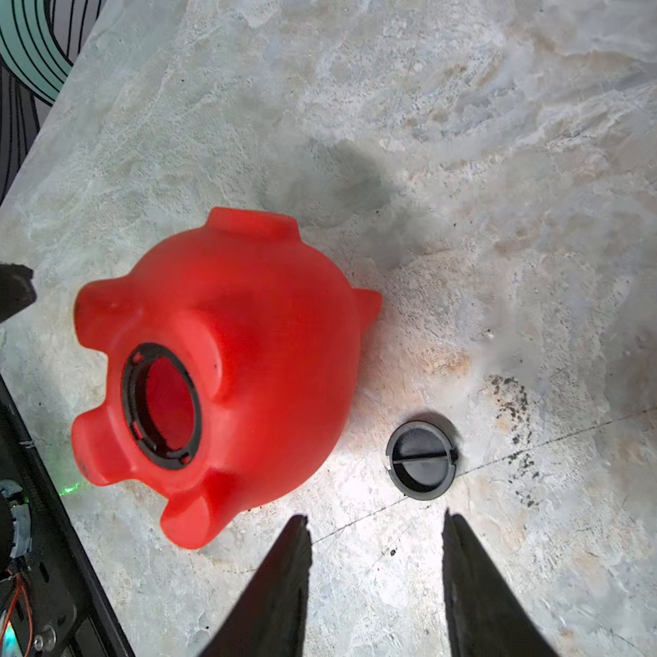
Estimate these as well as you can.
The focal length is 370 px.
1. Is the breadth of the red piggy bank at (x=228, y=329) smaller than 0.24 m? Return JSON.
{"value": true}
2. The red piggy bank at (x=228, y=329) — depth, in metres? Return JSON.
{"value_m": 0.118}
